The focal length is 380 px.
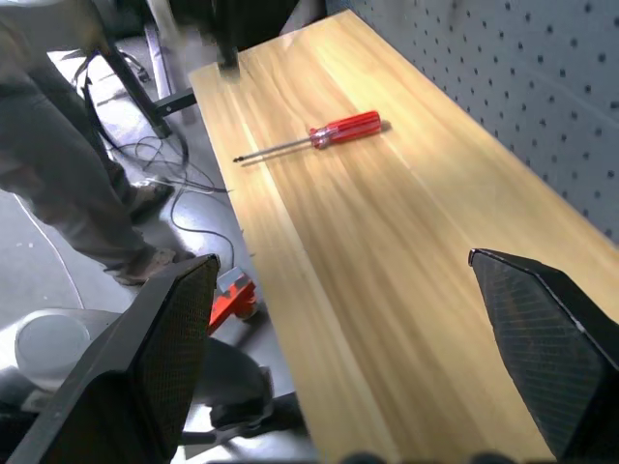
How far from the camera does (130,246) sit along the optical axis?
3.411 ft

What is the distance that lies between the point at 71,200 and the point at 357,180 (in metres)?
0.760

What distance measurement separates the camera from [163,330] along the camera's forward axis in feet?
0.232

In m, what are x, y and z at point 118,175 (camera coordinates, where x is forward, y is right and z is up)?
(1.165, -0.570, 0.177)

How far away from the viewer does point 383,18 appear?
51.0cm

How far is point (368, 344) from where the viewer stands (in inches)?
12.03

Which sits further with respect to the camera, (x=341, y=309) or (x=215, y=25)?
(x=341, y=309)

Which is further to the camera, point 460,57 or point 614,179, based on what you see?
point 460,57

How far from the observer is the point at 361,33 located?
0.555m

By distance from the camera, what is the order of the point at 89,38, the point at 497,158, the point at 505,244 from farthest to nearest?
the point at 497,158 → the point at 505,244 → the point at 89,38

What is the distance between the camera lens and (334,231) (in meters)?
0.369

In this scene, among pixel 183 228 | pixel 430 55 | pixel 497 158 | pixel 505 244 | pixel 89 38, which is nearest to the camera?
pixel 89 38

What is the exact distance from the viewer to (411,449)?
0.862ft

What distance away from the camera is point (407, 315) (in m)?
0.313

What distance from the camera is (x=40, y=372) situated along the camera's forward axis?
1.072ft

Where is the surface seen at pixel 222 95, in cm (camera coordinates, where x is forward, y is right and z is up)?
(53.4, -11.4, 19.4)

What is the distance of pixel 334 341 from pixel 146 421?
0.258 metres

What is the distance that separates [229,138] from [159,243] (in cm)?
84.4

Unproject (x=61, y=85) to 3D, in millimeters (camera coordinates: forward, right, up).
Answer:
(939, -605, 368)

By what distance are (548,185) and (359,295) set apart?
199mm

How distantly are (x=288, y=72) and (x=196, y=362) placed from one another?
517mm

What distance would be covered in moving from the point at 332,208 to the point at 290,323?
0.124 metres

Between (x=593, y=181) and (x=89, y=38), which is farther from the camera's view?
(x=593, y=181)
